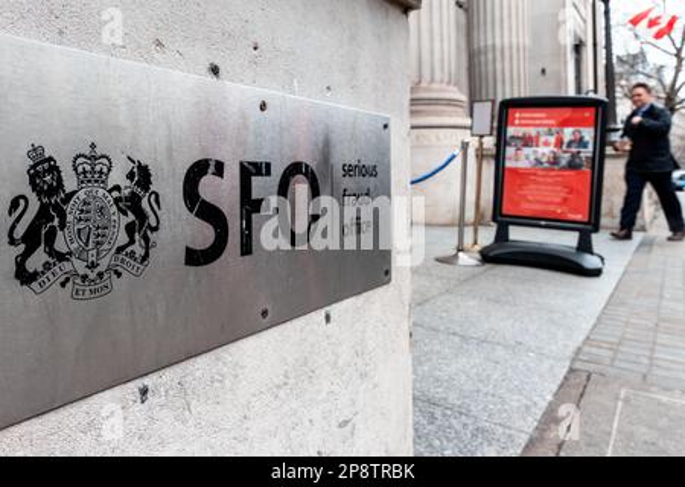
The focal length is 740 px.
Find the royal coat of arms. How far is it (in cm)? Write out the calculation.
Position in the image: (84, 225)
Opposite edges: (15, 267), (151, 184)
Size in pixels = √((151 − 15)² + (267 − 184)²) = 159 px
Physical size ≈ 20.0 cm
Distance = focal length × physical size / size in pixels = 740 × 20.0 / 159 = 93.1 cm
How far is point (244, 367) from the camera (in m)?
1.10
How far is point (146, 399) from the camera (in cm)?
100.5
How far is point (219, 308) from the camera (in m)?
1.06
